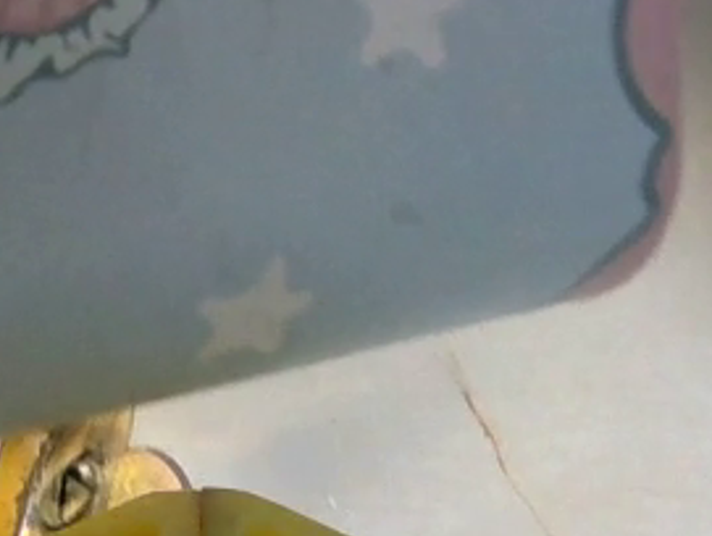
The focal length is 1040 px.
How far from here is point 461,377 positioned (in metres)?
0.162

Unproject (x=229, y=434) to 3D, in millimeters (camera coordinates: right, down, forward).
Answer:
(-30, 38, 241)

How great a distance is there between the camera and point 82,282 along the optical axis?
6.0 cm

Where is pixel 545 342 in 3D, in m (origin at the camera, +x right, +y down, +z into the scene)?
(0.025, 0.010, 0.145)

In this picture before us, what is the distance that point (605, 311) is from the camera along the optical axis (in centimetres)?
13.4

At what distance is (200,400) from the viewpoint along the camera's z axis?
249 mm

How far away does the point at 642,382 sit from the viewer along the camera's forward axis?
0.134 m

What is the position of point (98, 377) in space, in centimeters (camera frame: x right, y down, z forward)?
(-1.6, 0.7, 6.3)

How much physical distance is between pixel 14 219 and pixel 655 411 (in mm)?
97

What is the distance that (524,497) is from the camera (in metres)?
0.161

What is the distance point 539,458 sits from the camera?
155mm

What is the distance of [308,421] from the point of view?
0.207 meters

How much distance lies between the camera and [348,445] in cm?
19.9
